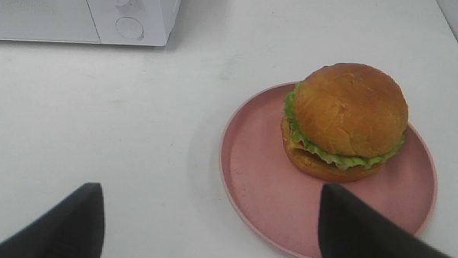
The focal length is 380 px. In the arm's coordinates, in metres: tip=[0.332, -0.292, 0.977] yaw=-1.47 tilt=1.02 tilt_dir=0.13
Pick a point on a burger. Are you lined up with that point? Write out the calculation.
Burger: pixel (345, 121)
Going straight down, the gripper lands: below the picture
Offset right in the picture ≈ 0.113 m
Offset up in the picture ≈ 0.145 m
Picture right, in the arm's axes = (cos(yaw), sin(yaw)) = (cos(-1.47), sin(-1.47)) = (0.101, -0.995)
Picture up, in the arm's axes = (-sin(yaw), cos(yaw)) = (0.995, 0.101)
Move = offset right * picture right + offset up * picture up = 0.113 * (0.101, -0.995) + 0.145 * (0.995, 0.101) = (0.156, -0.098) m
Goal = tip + move = (0.332, -0.292) + (0.156, -0.098) = (0.488, -0.390) m
Distance to move = sqrt(0.156^2 + (-0.098)^2) = 0.184 m
Lined up (within 0.02 m)? 0.184 >= 0.02, so no
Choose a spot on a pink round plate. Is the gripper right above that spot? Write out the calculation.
Pink round plate: pixel (258, 185)
Going straight down, the gripper lands: below the picture
Offset right in the picture ≈ 0.044 m
Offset up in the picture ≈ 0.129 m
Picture right, in the arm's axes = (cos(yaw), sin(yaw)) = (cos(-1.47), sin(-1.47)) = (0.101, -0.995)
Picture up, in the arm's axes = (-sin(yaw), cos(yaw)) = (0.995, 0.101)
Move = offset right * picture right + offset up * picture up = 0.044 * (0.101, -0.995) + 0.129 * (0.995, 0.101) = (0.133, -0.031) m
Goal = tip + move = (0.332, -0.292) + (0.133, -0.031) = (0.465, -0.323) m
Distance to move = sqrt(0.133^2 + (-0.031)^2) = 0.137 m
Lined up (within 0.02 m)? 0.137 >= 0.02, so no
